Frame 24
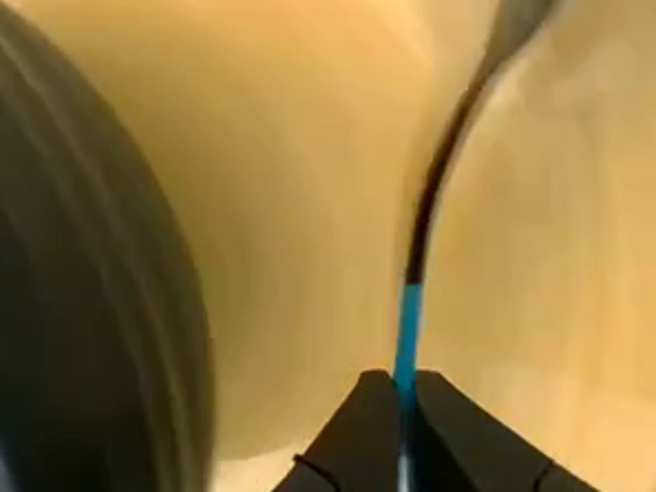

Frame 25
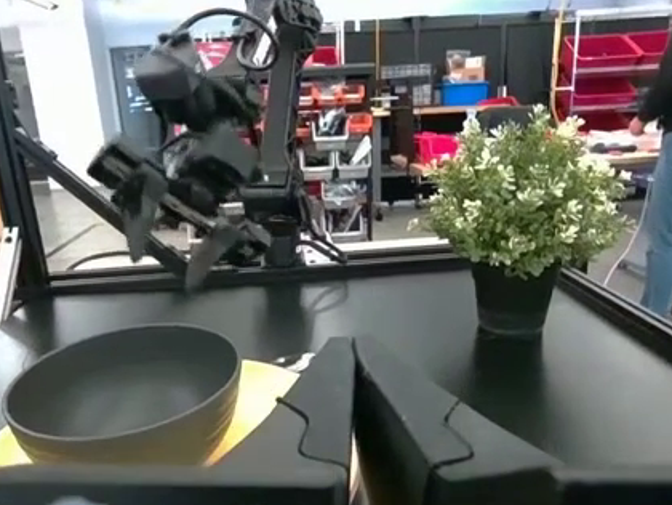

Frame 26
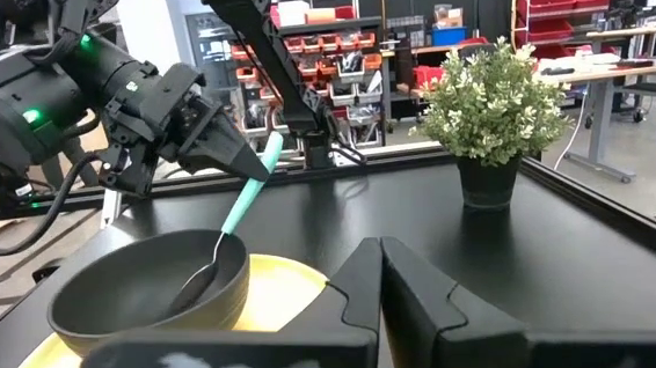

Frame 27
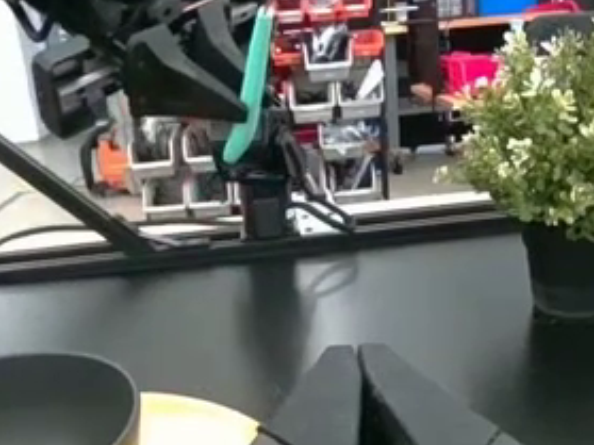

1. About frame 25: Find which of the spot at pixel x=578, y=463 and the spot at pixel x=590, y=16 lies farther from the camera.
spot at pixel x=590, y=16
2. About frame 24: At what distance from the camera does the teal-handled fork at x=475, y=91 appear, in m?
0.113
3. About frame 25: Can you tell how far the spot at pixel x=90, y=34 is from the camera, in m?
4.377
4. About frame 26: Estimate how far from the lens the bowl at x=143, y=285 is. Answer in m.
0.345
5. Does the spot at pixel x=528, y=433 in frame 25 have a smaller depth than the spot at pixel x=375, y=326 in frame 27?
yes
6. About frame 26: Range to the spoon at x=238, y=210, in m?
0.353
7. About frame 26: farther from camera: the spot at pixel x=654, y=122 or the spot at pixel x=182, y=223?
spot at pixel x=654, y=122
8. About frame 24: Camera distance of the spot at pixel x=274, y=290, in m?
0.133
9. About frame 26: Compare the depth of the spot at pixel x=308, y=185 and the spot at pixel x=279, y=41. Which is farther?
spot at pixel x=308, y=185
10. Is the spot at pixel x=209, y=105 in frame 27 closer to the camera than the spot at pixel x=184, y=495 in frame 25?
no
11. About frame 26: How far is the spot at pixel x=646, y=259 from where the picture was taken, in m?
0.367
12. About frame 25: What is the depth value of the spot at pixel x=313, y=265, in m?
0.731
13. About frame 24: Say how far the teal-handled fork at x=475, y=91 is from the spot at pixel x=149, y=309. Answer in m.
0.060
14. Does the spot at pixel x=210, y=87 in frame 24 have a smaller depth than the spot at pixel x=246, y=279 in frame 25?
yes
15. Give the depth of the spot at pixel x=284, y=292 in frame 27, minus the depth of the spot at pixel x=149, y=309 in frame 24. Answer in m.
0.525
